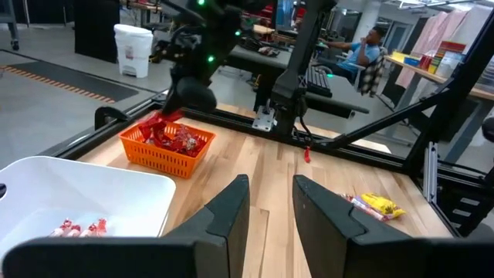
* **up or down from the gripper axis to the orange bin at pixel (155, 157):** down
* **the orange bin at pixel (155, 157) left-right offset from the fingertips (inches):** left by 7.1
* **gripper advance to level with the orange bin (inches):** 12.5
